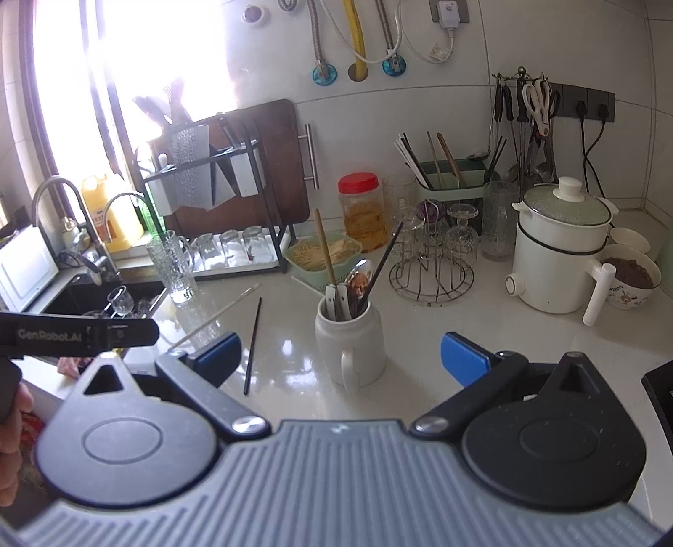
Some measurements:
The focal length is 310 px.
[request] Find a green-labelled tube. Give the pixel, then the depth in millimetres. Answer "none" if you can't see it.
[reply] none
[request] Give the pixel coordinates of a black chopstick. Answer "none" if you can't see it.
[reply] [252, 346]
